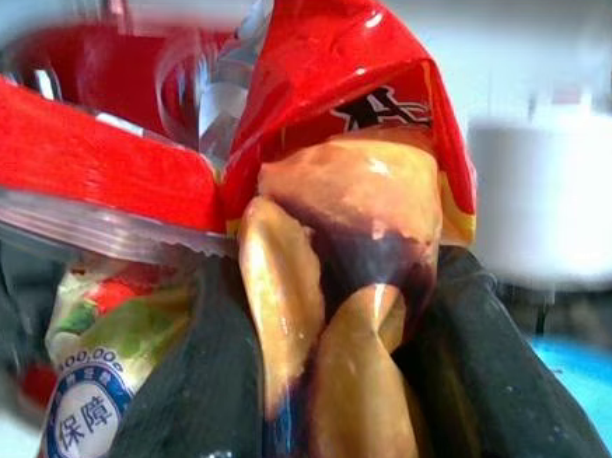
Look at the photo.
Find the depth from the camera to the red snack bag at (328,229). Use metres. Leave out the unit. 0.070
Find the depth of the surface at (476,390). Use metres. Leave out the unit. 0.059
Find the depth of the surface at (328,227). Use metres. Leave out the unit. 0.070
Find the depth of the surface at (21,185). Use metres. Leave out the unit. 0.077
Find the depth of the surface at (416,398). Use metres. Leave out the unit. 0.066
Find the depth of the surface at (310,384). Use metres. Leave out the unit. 0.067
